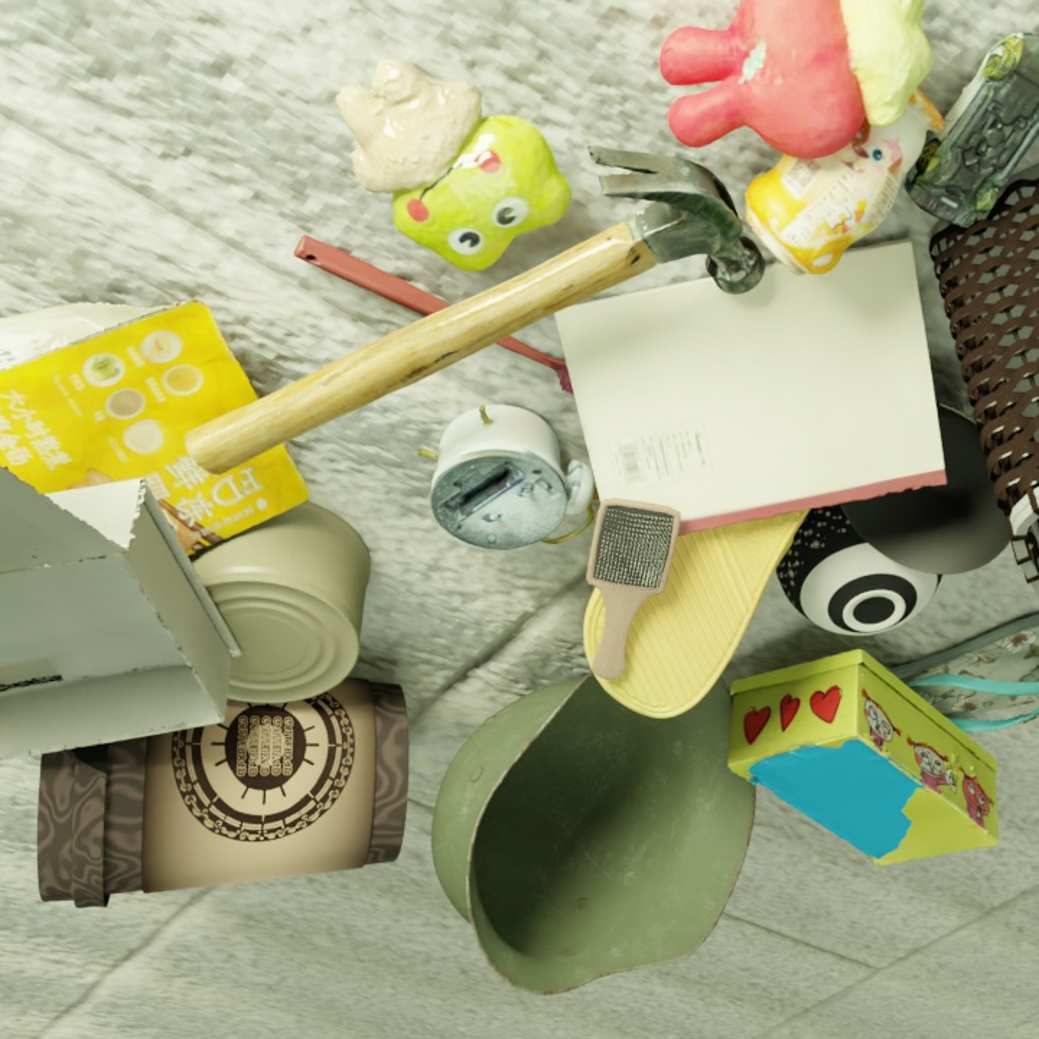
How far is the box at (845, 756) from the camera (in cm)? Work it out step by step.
Opposite edges: (738, 679), (996, 842)
True span ≈ 23.6 cm
Span in pixels = √((996 − 738)² + (842 − 679)²) = 305 px
Focal length ≈ 1320 px
Depth = focal length × true span ÷ span in pixels = 1320 × 23.6 ÷ 305 = 102.1 cm
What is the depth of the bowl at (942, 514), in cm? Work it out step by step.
Opposite edges: (863, 539), (976, 425)
True span ≈ 10.2 cm
Span in pixels = √((976 − 863)² + (539 − 425)²) = 161 px
Depth = focal length × true span ÷ span in pixels = 1320 × 10.2 ÷ 161 = 83.6 cm
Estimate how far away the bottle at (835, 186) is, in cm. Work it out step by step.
Opposite edges: (761, 246), (937, 110)
True span ≈ 11.5 cm
Span in pixels = √((937 − 761)² + (246 − 110)²) = 222 px
Depth = focal length × true span ÷ span in pixels = 1320 × 11.5 ÷ 222 = 68.4 cm
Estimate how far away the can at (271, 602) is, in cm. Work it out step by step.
Opposite edges: (302, 504), (302, 700)
True span ≈ 12.8 cm
Span in pixels = 700 − 504 = 196 px
Depth = focal length × true span ÷ span in pixels = 1320 × 12.8 ÷ 196 = 86.2 cm
